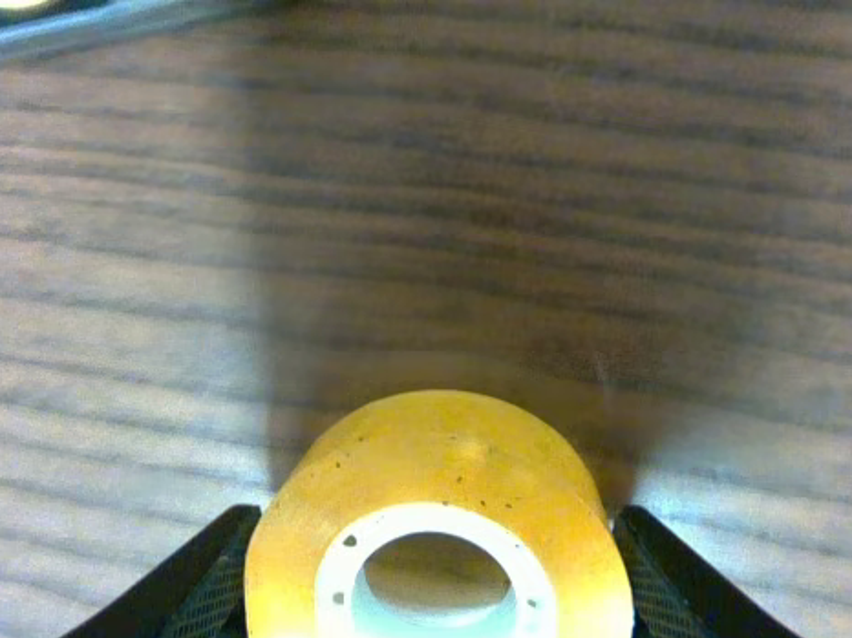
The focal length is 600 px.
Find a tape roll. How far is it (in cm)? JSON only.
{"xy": [441, 485], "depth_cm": 7.4}
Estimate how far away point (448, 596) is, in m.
0.103
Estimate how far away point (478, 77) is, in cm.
7.9
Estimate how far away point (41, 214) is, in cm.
9.2
